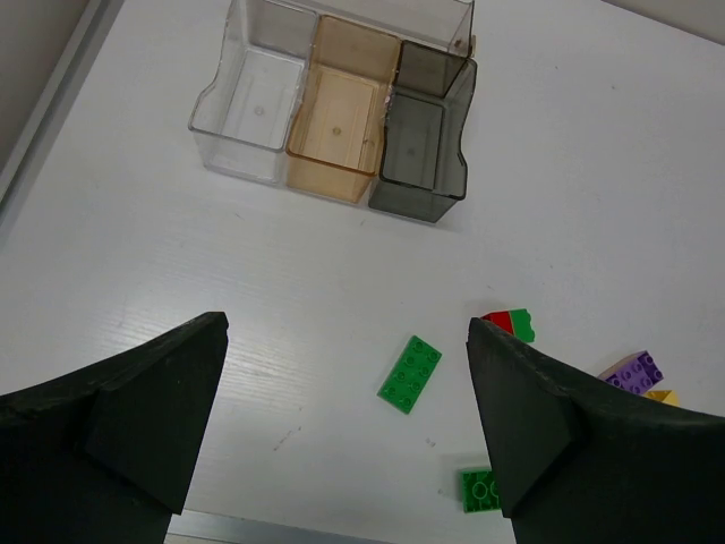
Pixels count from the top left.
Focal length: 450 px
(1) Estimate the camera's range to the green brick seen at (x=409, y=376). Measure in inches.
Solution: 15.7 inches
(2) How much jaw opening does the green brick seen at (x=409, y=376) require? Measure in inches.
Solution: 1.3 inches
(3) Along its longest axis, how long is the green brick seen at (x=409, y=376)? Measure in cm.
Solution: 6.2 centimetres
